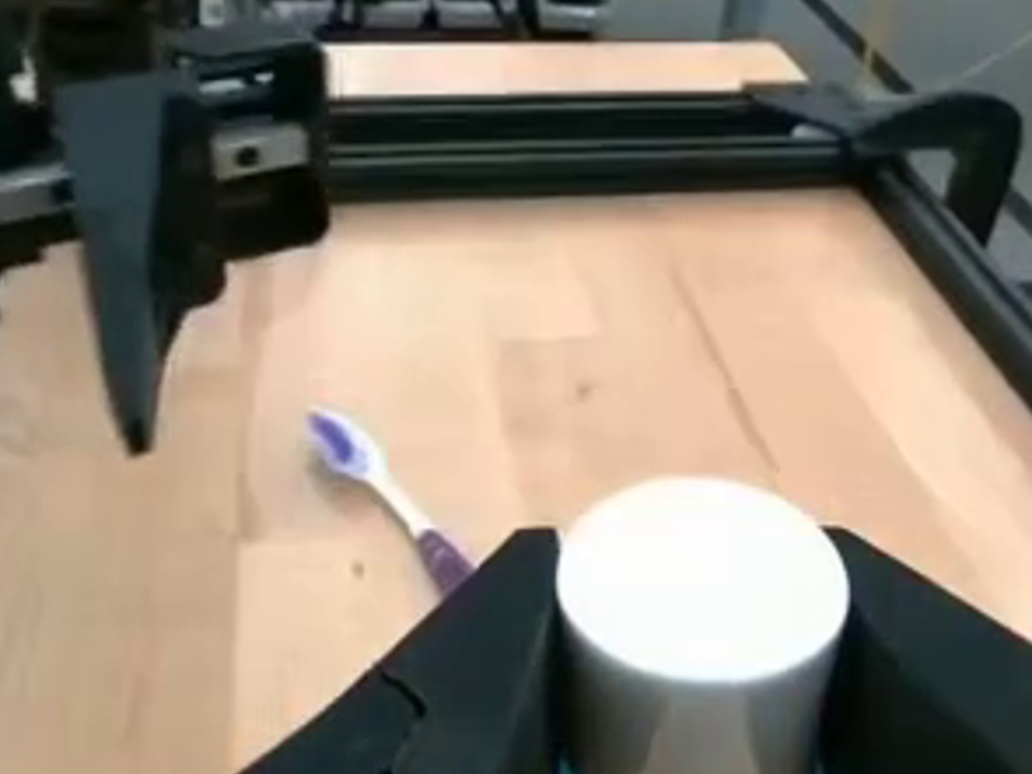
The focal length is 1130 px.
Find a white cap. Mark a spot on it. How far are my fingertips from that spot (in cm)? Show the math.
Where the fingertips would meet: pixel (679, 573), depth ≈ 10.9 cm
White cap: pixel (697, 572), depth ≈ 8.6 cm
Forward = object depth − fingertip depth = 8.6 − 10.9 = -2.3 cm
Right of the fingertips ≈ -0.1 cm
Down from the fingertips ≈ -0.4 cm
Straight-line distance = √(forward² + right² + down²) = √((-2.3)² + (-0.1)² + (-0.4)²) = 2.3 cm
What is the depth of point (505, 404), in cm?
42.3
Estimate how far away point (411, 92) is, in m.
0.62
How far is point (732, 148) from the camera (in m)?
0.57
